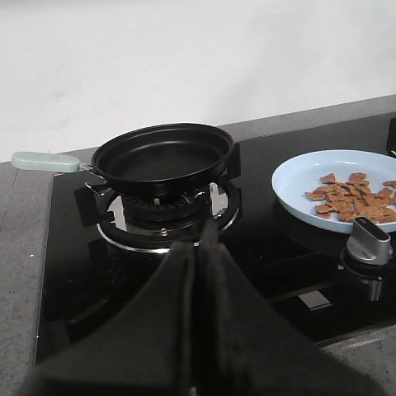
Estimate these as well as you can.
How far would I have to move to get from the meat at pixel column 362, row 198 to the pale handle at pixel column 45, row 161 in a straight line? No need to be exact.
Roughly 35 centimetres
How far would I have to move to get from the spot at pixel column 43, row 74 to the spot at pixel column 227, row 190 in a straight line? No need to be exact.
Roughly 37 centimetres
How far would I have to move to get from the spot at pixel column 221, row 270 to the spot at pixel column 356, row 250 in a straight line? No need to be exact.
Roughly 33 centimetres
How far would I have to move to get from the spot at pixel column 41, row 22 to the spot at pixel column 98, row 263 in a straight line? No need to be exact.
Roughly 40 centimetres
